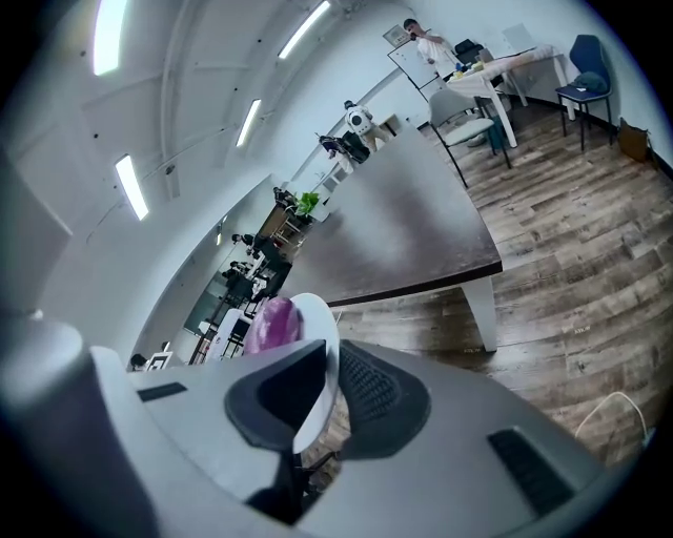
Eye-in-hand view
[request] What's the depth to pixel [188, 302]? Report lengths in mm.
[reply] 3840 mm.
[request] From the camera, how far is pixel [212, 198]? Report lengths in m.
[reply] The camera is 3.465 m from pixel [212, 198].
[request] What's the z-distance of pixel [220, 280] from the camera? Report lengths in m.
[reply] I'd say 4.650 m.
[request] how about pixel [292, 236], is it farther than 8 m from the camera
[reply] no
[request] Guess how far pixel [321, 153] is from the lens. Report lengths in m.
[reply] It's about 3.890 m away.
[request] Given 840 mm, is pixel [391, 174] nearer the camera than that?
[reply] yes
